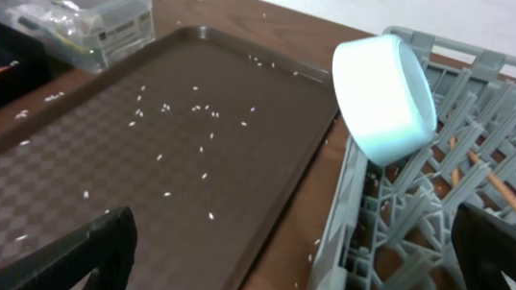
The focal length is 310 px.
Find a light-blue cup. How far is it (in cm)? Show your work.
Location: (383, 93)
Endpoints: (364, 38), (404, 156)
Size in the image = sqrt((404 - 364)^2 + (156 - 38)^2) = 125 px
Actual size: about 10.2 cm
Distance from the camera = focal length * actual size / size in the image = 310 * 10.2 / 125 = 25.3 cm
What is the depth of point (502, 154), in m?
0.410
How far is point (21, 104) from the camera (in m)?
0.378
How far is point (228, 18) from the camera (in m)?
0.592
